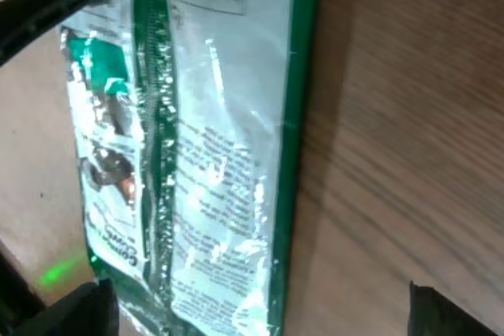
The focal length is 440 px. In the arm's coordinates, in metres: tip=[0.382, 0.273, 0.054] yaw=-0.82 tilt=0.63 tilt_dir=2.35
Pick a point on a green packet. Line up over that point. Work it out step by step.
Green packet: at (186, 51)
Spot straight below the gripper: (367, 194)
Gap right in the picture ≈ -0.073 m
Gap up in the picture ≈ 0.036 m
Picture right, in the arm's axes = (cos(yaw), sin(yaw)) = (cos(-0.82), sin(-0.82)) = (0.682, -0.731)
Picture up, in the arm's axes = (-sin(yaw), cos(yaw)) = (0.731, 0.682)
Move = gap right * picture right + gap up * picture up = -0.073 * (0.682, -0.731) + 0.036 * (0.731, 0.682) = (-0.023, 0.078) m
Goal = tip + move = (0.382, 0.273) + (-0.023, 0.078) = (0.359, 0.351) m
Distance to move = sqrt((-0.023)^2 + 0.078^2) = 0.081 m
Lined up to begin with (within 0.02 m)? 0.081 >= 0.02, so no
